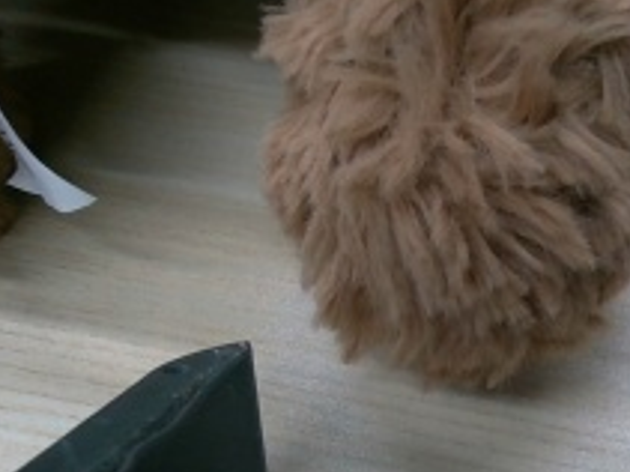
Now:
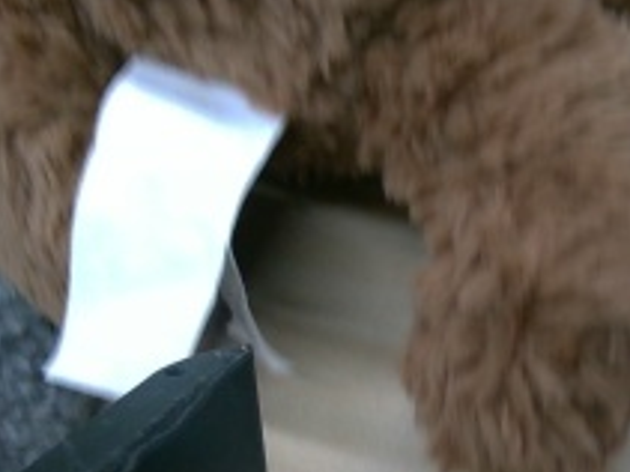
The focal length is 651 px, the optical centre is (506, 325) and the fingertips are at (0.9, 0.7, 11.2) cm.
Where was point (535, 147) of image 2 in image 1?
out of view
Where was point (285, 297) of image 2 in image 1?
[117, 157]
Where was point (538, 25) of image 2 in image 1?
out of view
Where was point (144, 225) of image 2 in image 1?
out of view
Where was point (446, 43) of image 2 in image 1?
out of view
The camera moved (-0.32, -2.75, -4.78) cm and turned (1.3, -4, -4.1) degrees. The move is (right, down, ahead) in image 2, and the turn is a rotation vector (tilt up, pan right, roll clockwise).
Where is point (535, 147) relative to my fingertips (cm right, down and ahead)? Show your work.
Match in image 1: out of view, so can't triangulate
Depth by eye ≈ 13.7 cm
Right of the camera = (x - centre x) × depth / focal length = (535 - 506) × 13.7 / 651 = 0.6 cm
Down from the camera = (y - centre y) × depth / focal length = (147 - 325) × 13.7 / 651 = -3.7 cm
From the fingertips = (right, down, depth) - fingertips = (0.6, -3.7, 13.7) - (0.9, 0.7, 11.2) = (-0.3, -4.4, 2.5) cm
Is that point where the fingertips would close? no
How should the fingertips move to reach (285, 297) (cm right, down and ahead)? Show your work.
Match in image 1: (117, 157)
Lens distortion: small
With the camera's turn undone = (117, 157) rotated by (-1.3, 4, 4.1) degrees = (190, 154)
Parallax in y = 154 - 297 = -143 px
Pixels from centre = 154 - 325 = -171 px
Depth = (focal length × move down - pixels from centre × move ahead) / parallax = (651 × (-2.75) - (-171) × (-4.78)) / (-143) = (-1790.25 - 817.38) / (-143) = -2607.63 / (-143) = 18.2 cm
Right of the camera = (x - centre x) × depth / focal length = (285 - 506) × 18.2 / 651 = -6.2 cm
Down from the camera = (y - centre y) × depth / focal length = (297 - 325) × 18.2 / 651 = -0.8 cm
From the fingertips = (right, down, depth) - fingertips = (-6.2, -0.8, 18.2) - (0.9, 0.7, 11.2) = (-7.1, -1.5, 7.0) cm
Is that point where the fingertips would close? no
